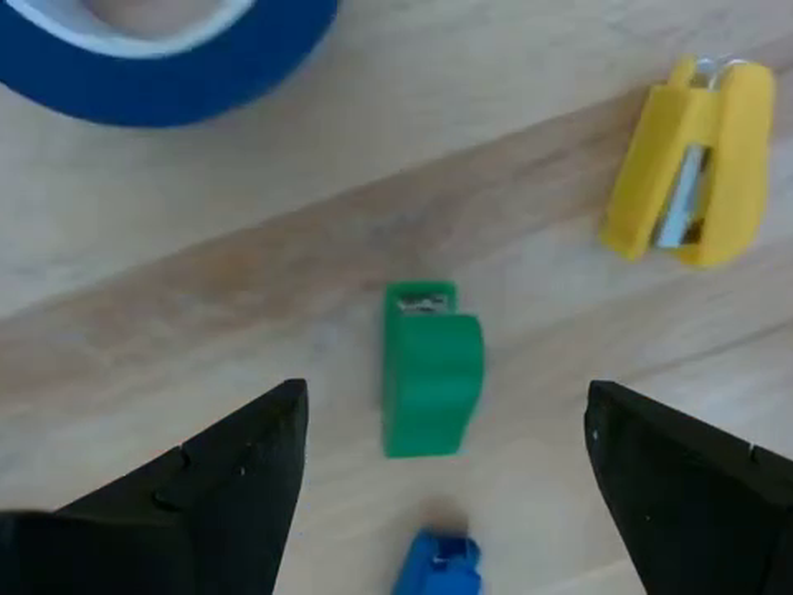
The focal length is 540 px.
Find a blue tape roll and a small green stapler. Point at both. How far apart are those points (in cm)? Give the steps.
Blue tape roll: at (121, 57), depth ≈ 7.3 cm
Small green stapler: at (430, 367), depth ≈ 10.6 cm
Offset across the image ≈ 6.5 cm
Depth offset = 10.6 − 7.3 = 3.3 cm
Distance = √(offset across the image² + depth offset²) = √(6.5² + 3.3²) = 7.3 cm
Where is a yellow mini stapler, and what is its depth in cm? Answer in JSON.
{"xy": [688, 161], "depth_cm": 10.9}
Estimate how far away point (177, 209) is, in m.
0.10
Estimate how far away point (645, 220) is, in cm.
11.1
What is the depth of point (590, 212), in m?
0.12
